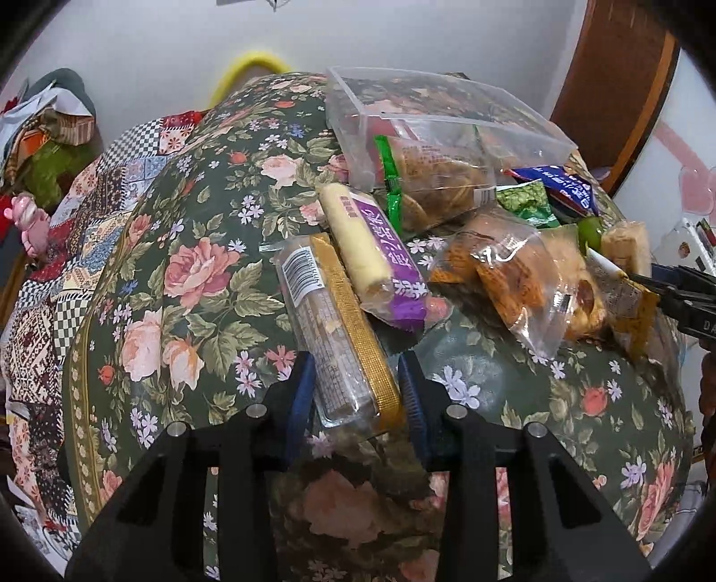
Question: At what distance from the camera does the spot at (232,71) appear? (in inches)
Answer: 34.5

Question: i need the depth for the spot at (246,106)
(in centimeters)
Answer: 34.1

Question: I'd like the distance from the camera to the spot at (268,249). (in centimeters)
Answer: 19.6

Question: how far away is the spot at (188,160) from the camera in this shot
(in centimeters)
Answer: 24.9

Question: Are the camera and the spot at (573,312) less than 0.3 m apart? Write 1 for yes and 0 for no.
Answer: 1

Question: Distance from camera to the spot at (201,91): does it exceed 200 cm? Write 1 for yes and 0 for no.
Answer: 0

